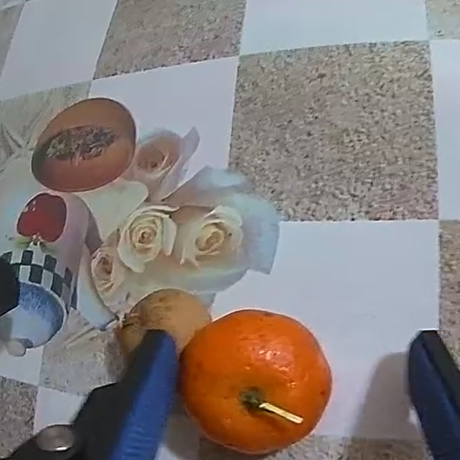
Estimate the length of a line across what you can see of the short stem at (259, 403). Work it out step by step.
Actual size ~ 1.3 cm
Opposite edges: (242, 392), (290, 422)
Size in pixels = sqrt((290 - 242)**2 + (422 - 392)**2) = 57 px
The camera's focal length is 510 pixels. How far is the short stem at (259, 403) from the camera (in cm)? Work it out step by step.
Depth = focal length * actual size / size in pixels = 510 * 1.3 / 57 = 11.6 cm
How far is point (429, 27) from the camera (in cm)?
16.0
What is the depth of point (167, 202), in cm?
16.7
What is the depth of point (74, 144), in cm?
18.9
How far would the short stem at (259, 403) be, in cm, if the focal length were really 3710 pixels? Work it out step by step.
Depth = focal length * actual size / size in pixels = 3710 * 1.3 / 57 = 84.6 cm
